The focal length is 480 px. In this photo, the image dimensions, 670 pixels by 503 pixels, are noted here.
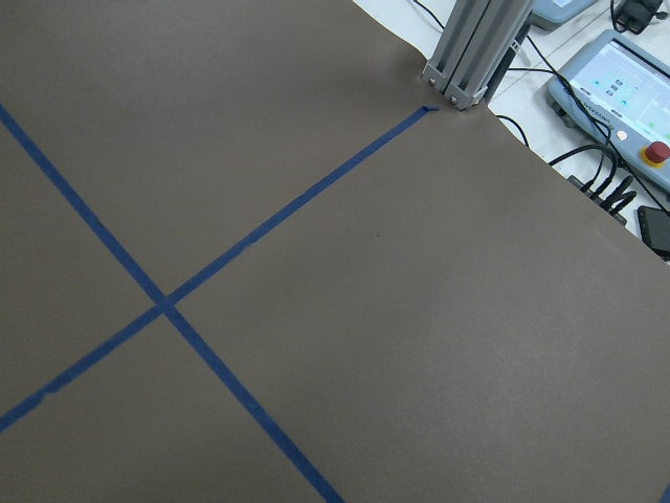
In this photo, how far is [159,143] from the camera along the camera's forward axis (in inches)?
18.17

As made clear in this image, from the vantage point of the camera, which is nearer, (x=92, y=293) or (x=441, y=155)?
(x=92, y=293)

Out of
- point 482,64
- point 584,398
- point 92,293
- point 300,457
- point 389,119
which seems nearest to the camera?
point 300,457

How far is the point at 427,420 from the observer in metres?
0.388

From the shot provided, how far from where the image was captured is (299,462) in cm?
35.9

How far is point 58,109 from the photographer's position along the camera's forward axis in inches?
18.09

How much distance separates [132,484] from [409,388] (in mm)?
217

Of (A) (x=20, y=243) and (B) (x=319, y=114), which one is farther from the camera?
(B) (x=319, y=114)

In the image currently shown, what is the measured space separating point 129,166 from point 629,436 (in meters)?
0.500

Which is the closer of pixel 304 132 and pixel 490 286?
pixel 490 286

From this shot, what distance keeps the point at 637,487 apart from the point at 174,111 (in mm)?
531

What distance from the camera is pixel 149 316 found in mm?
388

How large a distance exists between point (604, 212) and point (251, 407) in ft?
1.345

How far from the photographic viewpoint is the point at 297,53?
1.780 ft

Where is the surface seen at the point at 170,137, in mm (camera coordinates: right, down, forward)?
(-160, -108, 466)

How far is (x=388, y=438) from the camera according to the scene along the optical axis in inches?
14.85

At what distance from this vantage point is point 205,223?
432mm

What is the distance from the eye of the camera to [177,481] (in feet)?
1.117

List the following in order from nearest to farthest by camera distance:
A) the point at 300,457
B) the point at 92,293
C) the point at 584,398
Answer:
the point at 300,457, the point at 92,293, the point at 584,398

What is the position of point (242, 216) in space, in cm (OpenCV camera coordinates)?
(-8.6, -3.1, 44.1)

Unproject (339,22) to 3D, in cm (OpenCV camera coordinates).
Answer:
(0.4, -27.0, 57.5)

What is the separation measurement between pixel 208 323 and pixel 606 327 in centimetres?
36.2

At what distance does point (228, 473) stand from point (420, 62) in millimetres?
470
